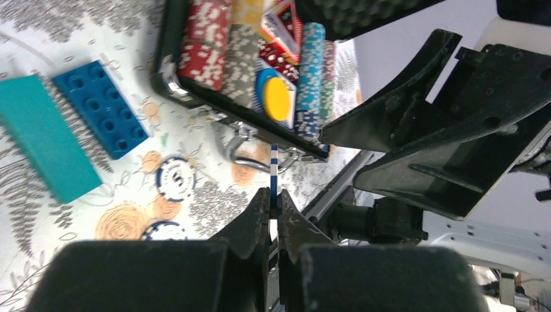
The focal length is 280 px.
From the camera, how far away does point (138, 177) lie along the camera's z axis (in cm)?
22.2

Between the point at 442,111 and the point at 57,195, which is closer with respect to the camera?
the point at 57,195

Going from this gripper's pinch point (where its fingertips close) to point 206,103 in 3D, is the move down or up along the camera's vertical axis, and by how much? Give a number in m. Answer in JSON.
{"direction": "up", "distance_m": 0.066}

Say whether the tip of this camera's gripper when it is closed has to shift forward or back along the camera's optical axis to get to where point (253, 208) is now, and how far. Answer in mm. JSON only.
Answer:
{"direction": "back", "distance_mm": 39}

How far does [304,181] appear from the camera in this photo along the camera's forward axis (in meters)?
0.45

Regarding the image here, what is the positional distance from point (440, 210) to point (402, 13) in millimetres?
370

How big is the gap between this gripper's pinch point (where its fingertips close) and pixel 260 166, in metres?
0.19

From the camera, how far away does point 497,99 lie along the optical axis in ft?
0.51

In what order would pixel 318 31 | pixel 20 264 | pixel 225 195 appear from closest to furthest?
pixel 20 264
pixel 225 195
pixel 318 31

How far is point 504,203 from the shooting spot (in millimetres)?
634

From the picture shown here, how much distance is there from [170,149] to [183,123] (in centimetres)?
2.9

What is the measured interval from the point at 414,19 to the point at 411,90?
521 millimetres

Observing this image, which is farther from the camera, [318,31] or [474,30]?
[474,30]

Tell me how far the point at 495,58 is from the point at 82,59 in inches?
10.77

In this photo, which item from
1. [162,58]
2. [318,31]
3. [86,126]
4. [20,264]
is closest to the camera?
[20,264]

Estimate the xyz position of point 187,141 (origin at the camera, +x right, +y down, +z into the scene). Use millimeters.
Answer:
(-84, -17, 263)

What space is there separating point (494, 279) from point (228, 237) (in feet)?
3.60

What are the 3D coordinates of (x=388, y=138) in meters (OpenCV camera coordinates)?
(0.090, -0.017, 0.226)

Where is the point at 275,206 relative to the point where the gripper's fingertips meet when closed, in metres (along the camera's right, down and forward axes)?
(0.001, 0.002, -0.027)

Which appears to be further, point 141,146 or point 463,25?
point 463,25

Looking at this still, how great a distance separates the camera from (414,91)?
0.21 m

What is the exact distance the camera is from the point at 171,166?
0.24 m

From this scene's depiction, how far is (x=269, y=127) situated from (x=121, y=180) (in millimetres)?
159

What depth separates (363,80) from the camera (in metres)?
0.71

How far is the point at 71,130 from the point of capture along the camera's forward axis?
173 mm

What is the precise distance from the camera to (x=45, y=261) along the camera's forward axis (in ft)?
0.56

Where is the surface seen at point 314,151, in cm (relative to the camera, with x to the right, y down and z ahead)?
(5.4, -1.0, 40.1)
